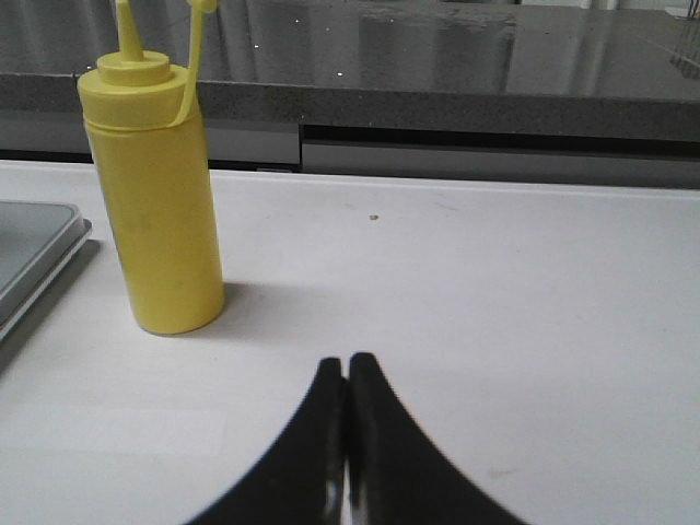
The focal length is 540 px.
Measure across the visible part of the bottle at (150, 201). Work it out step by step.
Actual size: about 17.5 cm
Edge pixels: (147, 51), (154, 333)
Apparent size = sqrt((154 - 147)^2 + (333 - 51)^2) = 282 px
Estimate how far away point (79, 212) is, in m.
0.430
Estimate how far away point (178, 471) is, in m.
0.276
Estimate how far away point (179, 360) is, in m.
0.342
